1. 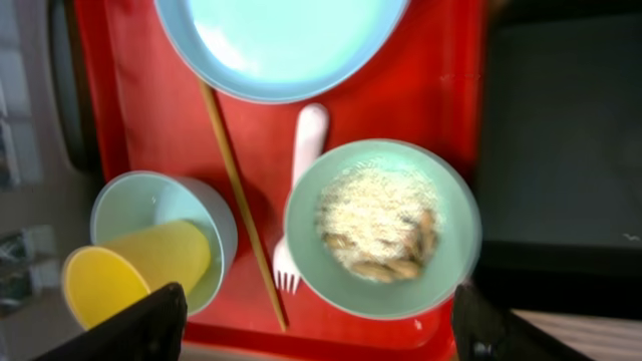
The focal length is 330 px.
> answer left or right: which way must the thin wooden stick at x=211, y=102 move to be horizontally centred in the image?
Right.
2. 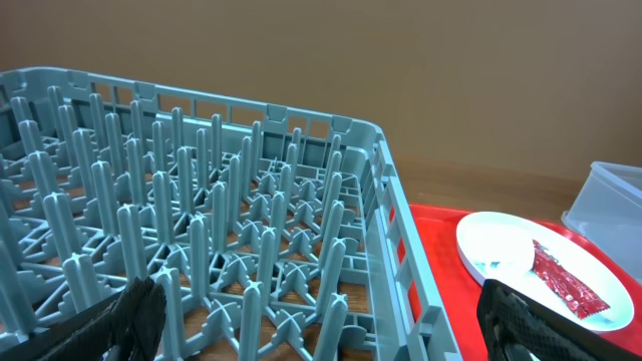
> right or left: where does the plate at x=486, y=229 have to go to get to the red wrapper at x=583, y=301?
Right.
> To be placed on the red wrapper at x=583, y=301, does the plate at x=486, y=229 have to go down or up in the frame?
Down.
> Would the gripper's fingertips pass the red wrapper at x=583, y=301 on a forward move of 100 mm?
Nope.
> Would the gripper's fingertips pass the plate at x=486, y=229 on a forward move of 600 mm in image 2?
Yep.
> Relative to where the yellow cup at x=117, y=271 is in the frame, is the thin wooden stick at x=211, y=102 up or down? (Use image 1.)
Up.
